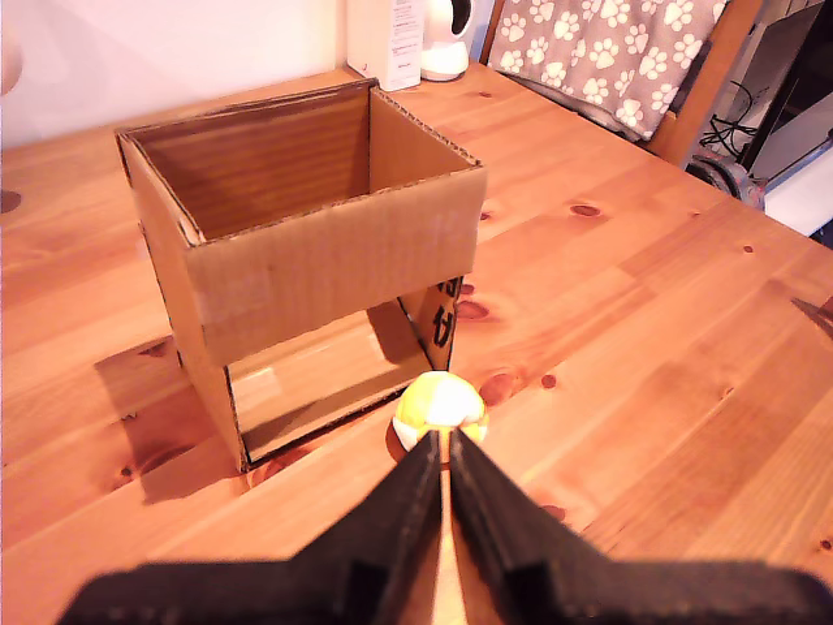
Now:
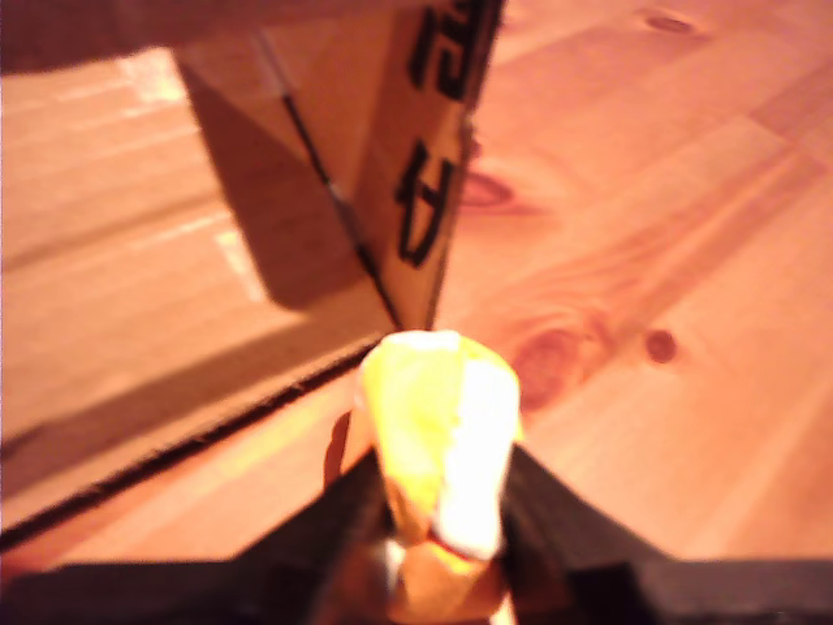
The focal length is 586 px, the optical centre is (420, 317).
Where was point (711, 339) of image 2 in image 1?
[572, 378]
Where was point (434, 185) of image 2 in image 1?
[446, 319]
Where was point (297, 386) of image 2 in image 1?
[395, 393]
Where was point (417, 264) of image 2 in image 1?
[441, 346]
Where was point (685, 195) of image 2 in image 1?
[574, 311]
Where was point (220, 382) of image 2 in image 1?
[369, 390]
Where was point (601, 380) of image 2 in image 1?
[520, 394]
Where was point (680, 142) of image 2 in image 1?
[576, 283]
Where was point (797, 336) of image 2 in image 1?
[614, 378]
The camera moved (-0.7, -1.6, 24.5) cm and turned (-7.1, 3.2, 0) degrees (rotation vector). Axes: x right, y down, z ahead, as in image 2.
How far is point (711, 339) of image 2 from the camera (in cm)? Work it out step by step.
Match in image 1: (572, 378)
Lens distortion: small
With the camera's turn undone = (572, 378) rotated by (7.1, -3.2, 0) degrees = (537, 305)
Shift in x = 537 − 711 = -174 px
Pixels from centre = 537 − 420 = 117 px
Depth = (focal length × move right − pixels from centre × move ahead) ÷ shift = (586 × (-0.7) − 117 × 24.5) ÷ (-174) = (-410.2 − 2866.5) ÷ (-174) = -3276.7 ÷ (-174) = 18.8 cm
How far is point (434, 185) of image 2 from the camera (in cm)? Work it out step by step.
Match in image 1: (446, 319)
Lens distortion: small
With the camera's turn undone = (446, 319) rotated by (7.1, -3.2, 0) degrees = (413, 246)
Shift in y = 246 − 185 = 61 px
Pixels from centre = 246 − 317 = -71 px
Depth = (focal length × move down − pixels from centre × move ahead) ÷ shift = (586 × (-1.6) − (-71) × 24.5) ÷ 61 = (-937.6 − (-1739.5)) ÷ 61 = 801.9 ÷ 61 = 13.1 cm
